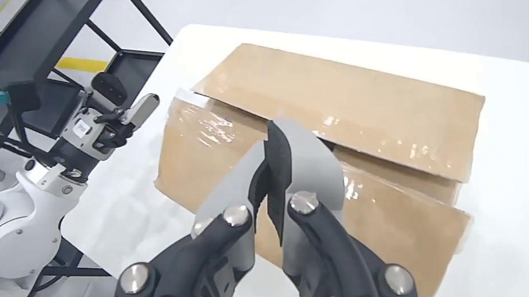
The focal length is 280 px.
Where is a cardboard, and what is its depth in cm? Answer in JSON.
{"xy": [420, 125], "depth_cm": 26.6}
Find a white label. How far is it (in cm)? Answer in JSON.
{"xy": [82, 129], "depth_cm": 36.1}
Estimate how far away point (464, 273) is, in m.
0.342
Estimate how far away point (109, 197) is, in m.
0.568
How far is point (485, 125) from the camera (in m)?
0.407
